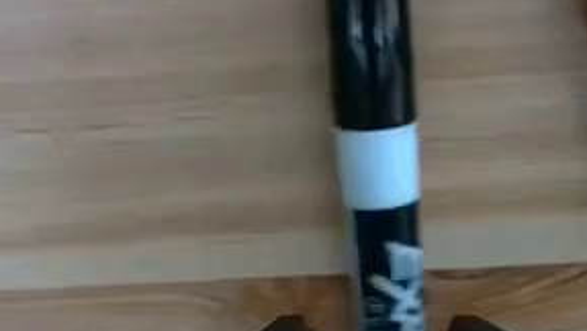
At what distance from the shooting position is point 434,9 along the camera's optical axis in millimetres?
93

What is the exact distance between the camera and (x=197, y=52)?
98 millimetres

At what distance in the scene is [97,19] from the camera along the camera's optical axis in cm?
9.9

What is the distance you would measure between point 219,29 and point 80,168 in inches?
1.23

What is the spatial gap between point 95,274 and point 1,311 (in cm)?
1.9

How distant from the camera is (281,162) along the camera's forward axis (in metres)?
0.101

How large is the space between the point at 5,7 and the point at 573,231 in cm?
9.0

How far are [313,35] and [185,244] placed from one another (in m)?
0.039

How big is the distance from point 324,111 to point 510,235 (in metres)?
0.035

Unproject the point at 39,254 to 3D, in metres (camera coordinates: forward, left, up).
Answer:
(0.110, 0.042, -0.015)

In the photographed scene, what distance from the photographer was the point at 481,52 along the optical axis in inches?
3.69

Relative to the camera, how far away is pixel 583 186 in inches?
3.82

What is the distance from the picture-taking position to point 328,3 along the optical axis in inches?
3.52

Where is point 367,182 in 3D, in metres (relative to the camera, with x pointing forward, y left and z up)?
(0.091, -0.010, -0.003)

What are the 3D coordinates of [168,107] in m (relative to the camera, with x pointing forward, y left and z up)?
(0.101, 0.018, 0.008)

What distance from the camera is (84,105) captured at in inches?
4.03

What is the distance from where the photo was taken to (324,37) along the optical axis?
0.314 feet
